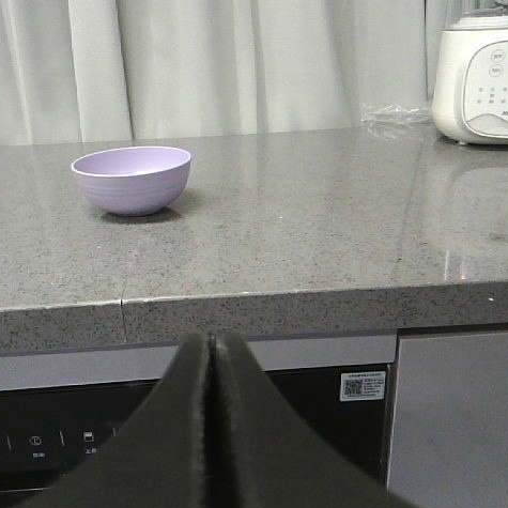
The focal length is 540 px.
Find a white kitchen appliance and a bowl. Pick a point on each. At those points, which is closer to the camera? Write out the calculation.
White kitchen appliance: pixel (495, 86), depth ≈ 74.4 cm
Bowl: pixel (134, 181), depth ≈ 53.8 cm
Depths: 53.8 < 74.4
Closer to the camera: bowl
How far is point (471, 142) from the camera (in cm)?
80.7
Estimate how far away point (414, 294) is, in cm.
41.8
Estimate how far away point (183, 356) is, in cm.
10.5
